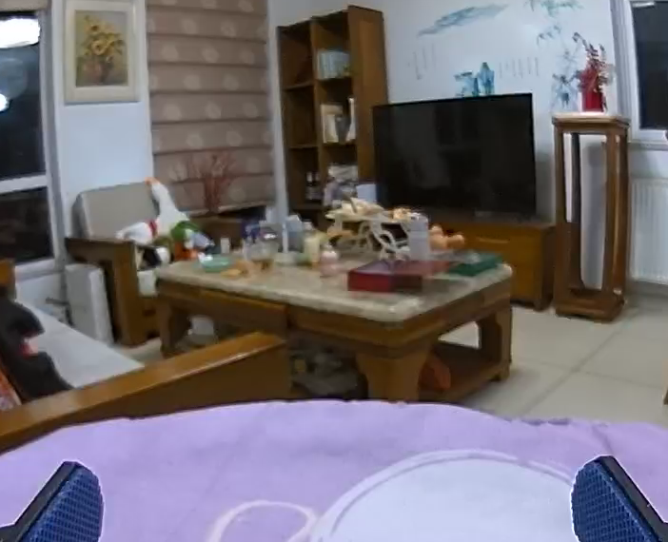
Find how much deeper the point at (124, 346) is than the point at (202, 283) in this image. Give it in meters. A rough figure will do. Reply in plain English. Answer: My estimate is 0.6m.
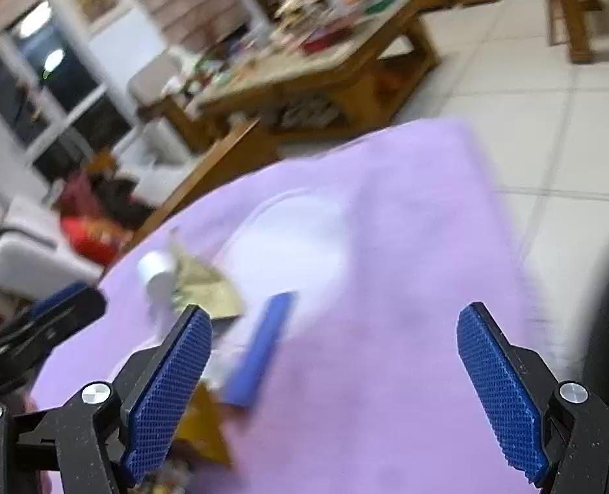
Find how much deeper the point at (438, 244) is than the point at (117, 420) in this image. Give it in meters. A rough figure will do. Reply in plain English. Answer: My estimate is 0.2m.
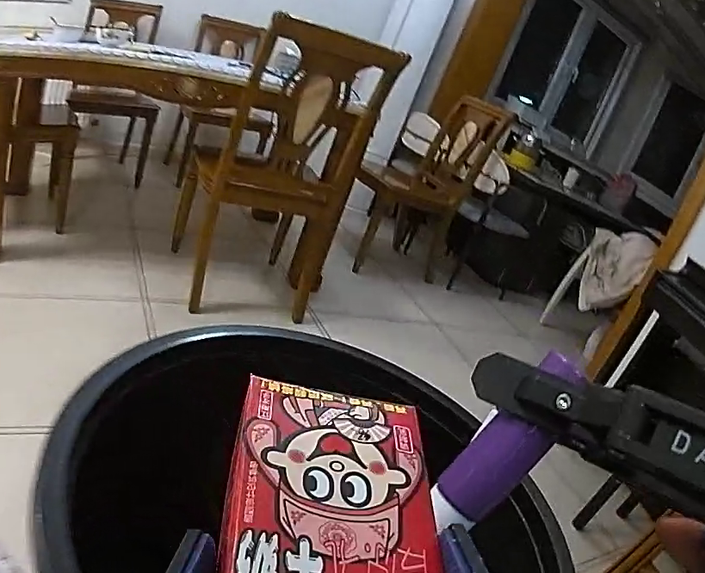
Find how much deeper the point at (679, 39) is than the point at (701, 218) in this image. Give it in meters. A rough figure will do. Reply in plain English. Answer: My estimate is 1.7m.
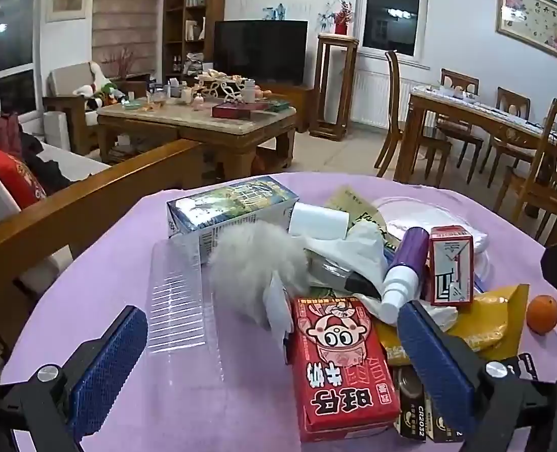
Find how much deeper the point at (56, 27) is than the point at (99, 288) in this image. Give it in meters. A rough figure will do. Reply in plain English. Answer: My estimate is 2.0m.
